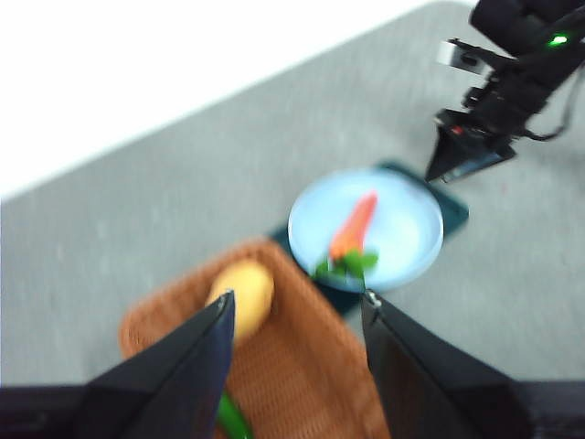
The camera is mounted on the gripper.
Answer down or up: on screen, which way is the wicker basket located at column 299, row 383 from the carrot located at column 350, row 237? down
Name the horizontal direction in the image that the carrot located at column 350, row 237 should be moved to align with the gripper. left
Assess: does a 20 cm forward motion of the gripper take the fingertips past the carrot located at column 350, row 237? No.
